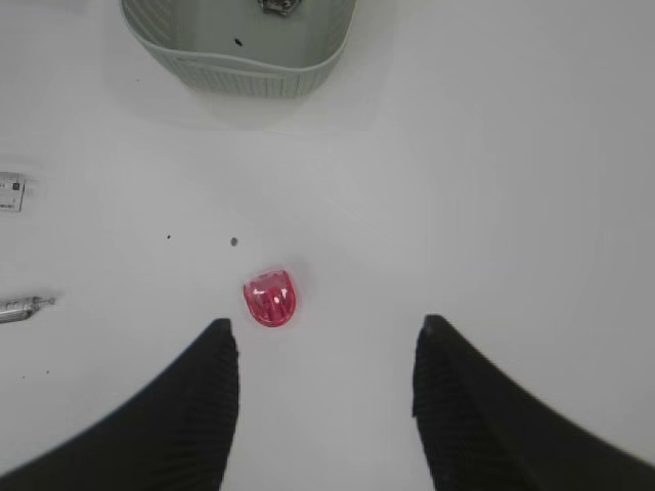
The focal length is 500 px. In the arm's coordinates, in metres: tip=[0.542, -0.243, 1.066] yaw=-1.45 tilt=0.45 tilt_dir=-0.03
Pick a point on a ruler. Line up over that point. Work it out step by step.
Ruler: pixel (12, 183)
Going straight down, the gripper lands at: (292, 265)
Offset right in the image ≈ -0.210 m
Offset up in the image ≈ 0.065 m
Image right, in the arm's axes = (cos(yaw), sin(yaw)) = (cos(-1.45), sin(-1.45)) = (0.121, -0.993)
Image up, in the arm's axes = (-sin(yaw), cos(yaw)) = (0.993, 0.121)
Move = offset right · image right + offset up · image up = -0.210 · (0.121, -0.993) + 0.065 · (0.993, 0.121) = (0.039, 0.216) m
New position = tip + move = (0.542, -0.243) + (0.039, 0.216) = (0.581, -0.027) m
Length of the move = √(0.039² + 0.216²) = 0.219 m
Lined up already (within 0.02 m)? 0.219 ≥ 0.02, so no
